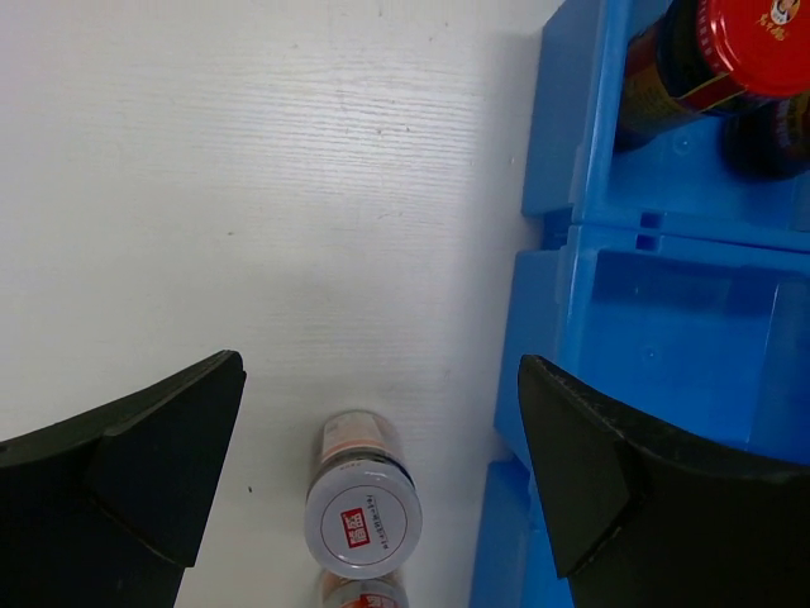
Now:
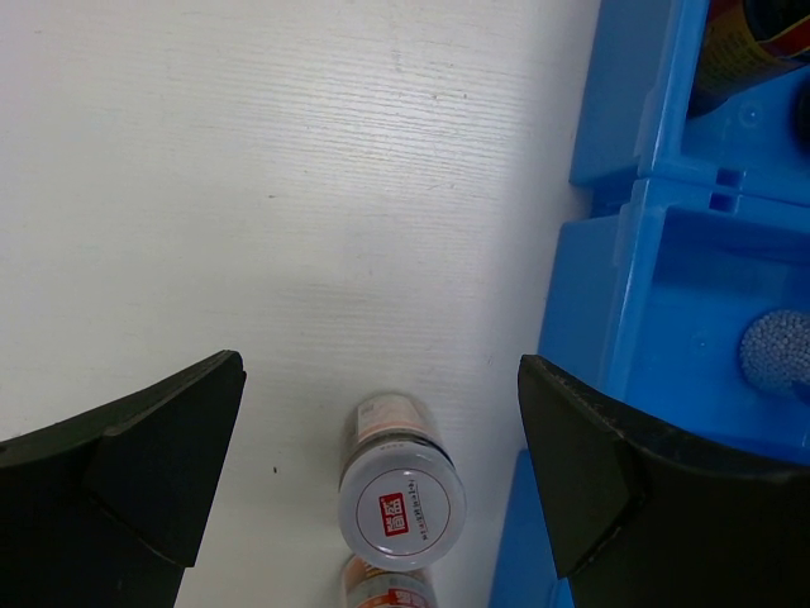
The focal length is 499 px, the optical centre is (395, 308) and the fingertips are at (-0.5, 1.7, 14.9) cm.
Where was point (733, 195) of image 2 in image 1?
[656, 236]
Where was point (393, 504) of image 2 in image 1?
[354, 518]
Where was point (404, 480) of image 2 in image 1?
[363, 496]
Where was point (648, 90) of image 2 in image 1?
[578, 145]
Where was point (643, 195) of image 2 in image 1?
[577, 240]
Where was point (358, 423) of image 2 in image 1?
[324, 442]
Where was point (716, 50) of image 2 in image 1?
[639, 100]
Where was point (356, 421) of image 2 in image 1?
[322, 440]
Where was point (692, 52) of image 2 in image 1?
[612, 115]
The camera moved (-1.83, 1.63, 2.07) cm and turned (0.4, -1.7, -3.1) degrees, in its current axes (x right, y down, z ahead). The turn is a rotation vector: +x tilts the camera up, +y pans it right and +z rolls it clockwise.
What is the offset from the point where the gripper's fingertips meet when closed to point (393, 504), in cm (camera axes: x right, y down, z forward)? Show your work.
Same point in image 1: (354, 518)
Lens distortion: small
Corrected for the turn = (354, 518) rotated by (-0.4, 1.7, 3.1) degrees = (357, 519)
Disparity in x = 357 - 393 = -36 px
Pixels from centre = 357 - 395 = -38 px
Depth = (focal length · move right - pixels from centre · move ahead) / disparity = (499 · (-1.83) - (-38) · 2.07) / (-36) = (-913.17 - (-78.66)) / (-36) = -834.51 / (-36) = 23.2 cm
Right of the camera = (x - centre x) · depth / focal length = (393 - 395) · 23.2 / 499 = -0.1 cm
Down from the camera = (y - centre y) · depth / focal length = (504 - 308) · 23.2 / 499 = 9.1 cm
From the fingertips = (right, down, depth) - fingertips = (-0.1, 9.1, 23.2) - (-0.5, 1.7, 14.9) = (0.4, 7.4, 8.3) cm
Between the fingers? no
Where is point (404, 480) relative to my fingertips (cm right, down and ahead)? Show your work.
Same point in image 1: (363, 496)
Lens distortion: small
Corrected for the turn = (363, 496) rotated by (-0.4, 1.7, 3.1) degrees = (368, 498)
Disparity in x = 368 - 404 = -36 px
Pixels from centre = 368 - 395 = -27 px
Depth = (focal length · move right - pixels from centre · move ahead) / disparity = (499 · (-1.83) - (-27) · 2.07) / (-36) = (-913.17 - (-55.89)) / (-36) = -857.28 / (-36) = 23.8 cm
Right of the camera = (x - centre x) · depth / focal length = (404 - 395) · 23.8 / 499 = 0.4 cm
Down from the camera = (y - centre y) · depth / focal length = (480 - 308) · 23.8 / 499 = 8.2 cm
From the fingertips = (right, down, depth) - fingertips = (0.4, 8.2, 23.8) - (-0.5, 1.7, 14.9) = (0.9, 6.5, 8.9) cm
Between the fingers? no
